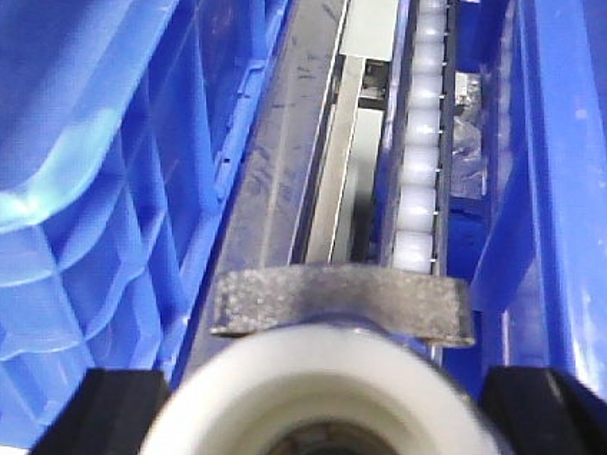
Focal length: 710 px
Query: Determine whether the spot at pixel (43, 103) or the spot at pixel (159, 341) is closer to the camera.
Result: The spot at pixel (159, 341).
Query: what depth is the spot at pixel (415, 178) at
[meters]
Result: 0.443 m.
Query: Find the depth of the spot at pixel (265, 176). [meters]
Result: 0.420 m.
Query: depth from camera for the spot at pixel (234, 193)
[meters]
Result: 0.404 m.
